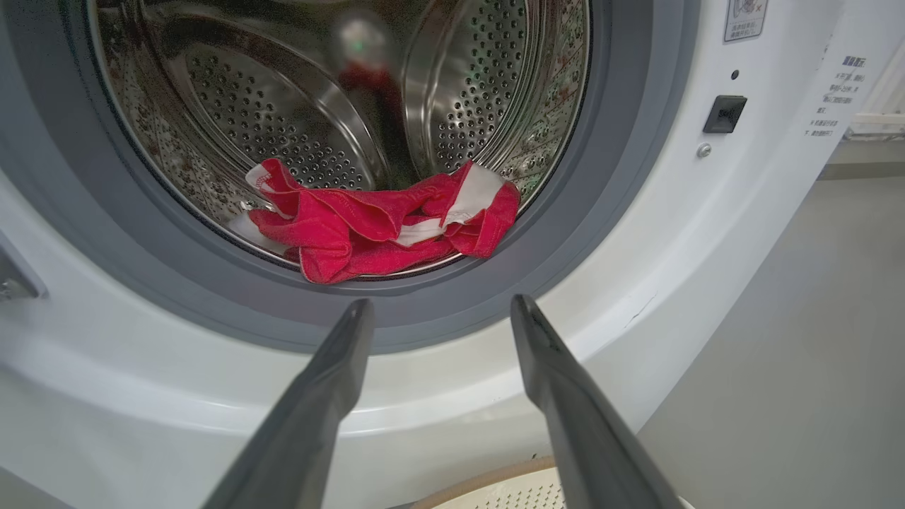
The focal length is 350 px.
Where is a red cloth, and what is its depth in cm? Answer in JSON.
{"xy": [337, 225], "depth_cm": 24.7}
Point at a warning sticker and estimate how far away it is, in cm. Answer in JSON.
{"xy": [739, 25], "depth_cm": 16.0}
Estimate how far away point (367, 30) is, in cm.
37.3
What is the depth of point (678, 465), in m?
0.43
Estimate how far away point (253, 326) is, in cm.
19.8
